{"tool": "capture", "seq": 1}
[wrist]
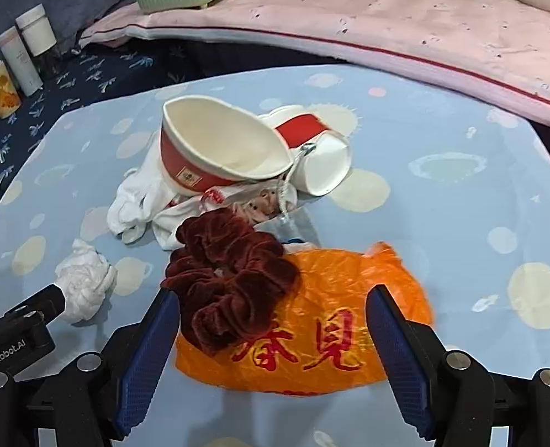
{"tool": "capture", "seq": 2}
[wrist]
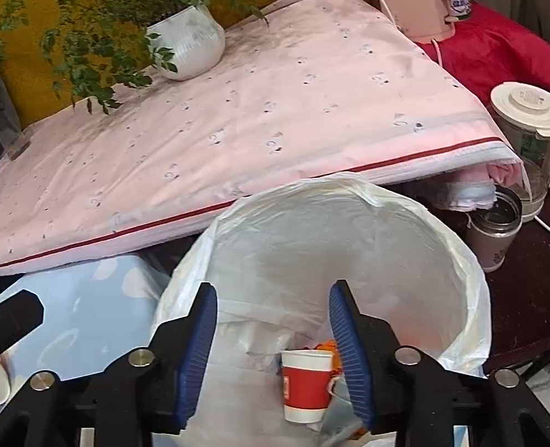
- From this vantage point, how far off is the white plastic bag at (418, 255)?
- 10.7 inches
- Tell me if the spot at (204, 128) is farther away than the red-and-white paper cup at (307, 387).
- yes
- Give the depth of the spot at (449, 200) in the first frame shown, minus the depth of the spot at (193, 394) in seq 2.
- 6.3 inches
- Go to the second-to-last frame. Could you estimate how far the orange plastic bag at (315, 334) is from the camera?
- 6.4 inches
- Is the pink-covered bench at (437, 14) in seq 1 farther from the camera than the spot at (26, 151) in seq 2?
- no
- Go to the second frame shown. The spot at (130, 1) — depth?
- 21.5 inches
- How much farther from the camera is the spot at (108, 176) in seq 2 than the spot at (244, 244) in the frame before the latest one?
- 11.2 inches
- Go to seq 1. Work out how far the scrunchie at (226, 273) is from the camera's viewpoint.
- 6.7 inches
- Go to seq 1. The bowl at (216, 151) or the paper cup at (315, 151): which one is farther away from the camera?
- the paper cup
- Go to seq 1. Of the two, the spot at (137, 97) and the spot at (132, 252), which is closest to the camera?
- the spot at (132, 252)
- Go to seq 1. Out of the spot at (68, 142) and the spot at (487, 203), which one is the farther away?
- the spot at (68, 142)
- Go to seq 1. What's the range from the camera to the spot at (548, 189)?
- 8.9 inches
